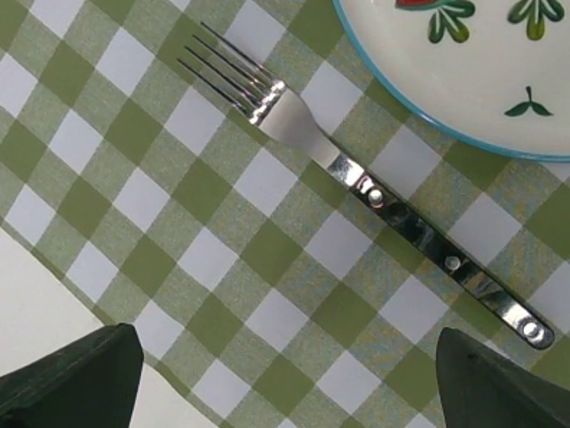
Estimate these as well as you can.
Q: If I push the plate at x=547, y=41 from its left side, will it move toward the centre or away from the centre of the photo?
1: toward the centre 2: away from the centre
A: 2
Q: Going by the picture, should the plate at x=547, y=41 be shifted left or right to make it less off-centre?
1: right 2: left
A: 2
